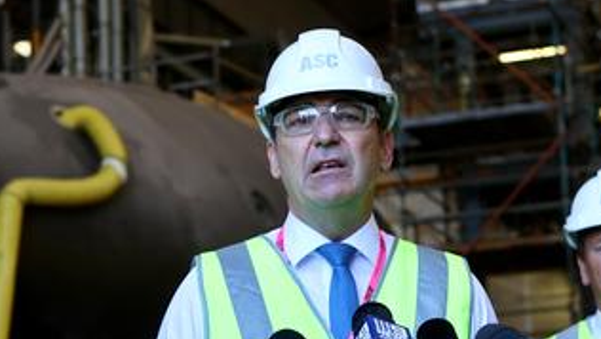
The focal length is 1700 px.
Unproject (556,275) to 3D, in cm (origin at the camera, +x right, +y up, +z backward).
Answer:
(465, -193, -3131)

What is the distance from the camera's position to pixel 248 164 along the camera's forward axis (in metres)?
18.9

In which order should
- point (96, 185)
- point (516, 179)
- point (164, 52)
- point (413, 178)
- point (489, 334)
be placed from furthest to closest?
point (164, 52) → point (413, 178) → point (516, 179) → point (96, 185) → point (489, 334)

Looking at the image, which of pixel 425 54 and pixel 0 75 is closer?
pixel 0 75

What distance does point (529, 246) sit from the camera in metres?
24.0

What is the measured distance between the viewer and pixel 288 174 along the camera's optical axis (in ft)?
14.6

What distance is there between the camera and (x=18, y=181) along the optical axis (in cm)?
1469

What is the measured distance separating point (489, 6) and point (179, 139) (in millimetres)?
7385

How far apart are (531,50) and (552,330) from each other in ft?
24.0

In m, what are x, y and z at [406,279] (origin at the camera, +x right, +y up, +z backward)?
(0.27, -0.28, -4.40)

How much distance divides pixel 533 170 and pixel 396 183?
8.56ft

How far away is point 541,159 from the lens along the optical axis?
2302 cm

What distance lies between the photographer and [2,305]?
1400 cm

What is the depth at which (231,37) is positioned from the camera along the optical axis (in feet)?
131

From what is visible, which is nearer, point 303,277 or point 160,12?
point 303,277

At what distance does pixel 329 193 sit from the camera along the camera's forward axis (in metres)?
4.33

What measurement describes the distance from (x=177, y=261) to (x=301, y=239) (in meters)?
12.1

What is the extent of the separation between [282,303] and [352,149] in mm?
431

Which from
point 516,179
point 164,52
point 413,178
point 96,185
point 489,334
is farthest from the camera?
point 164,52

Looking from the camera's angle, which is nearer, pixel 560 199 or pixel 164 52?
pixel 560 199

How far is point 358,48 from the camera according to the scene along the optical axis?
457cm

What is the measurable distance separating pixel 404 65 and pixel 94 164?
9133mm

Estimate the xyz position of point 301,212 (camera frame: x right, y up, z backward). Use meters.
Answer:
(0.00, -0.11, -4.44)
